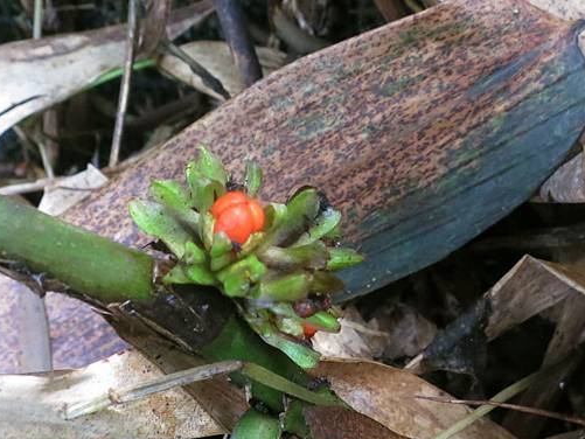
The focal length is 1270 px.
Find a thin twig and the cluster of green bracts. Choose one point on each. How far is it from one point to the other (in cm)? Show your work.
Thin twig: pixel (540, 413), depth: about 27.3 cm
Cluster of green bracts: pixel (259, 262), depth: about 22.4 cm
Gap in the image plane: about 6.6 cm
Depth gap = 27.3 - 22.4 = 4.9 cm
Total distance = sqrt(gap in the image plane^2 + depth gap^2) = sqrt(6.6^2 + 4.9^2) = 8.2 cm
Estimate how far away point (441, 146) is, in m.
0.288
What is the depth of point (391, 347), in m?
0.308
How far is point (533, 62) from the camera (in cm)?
28.7
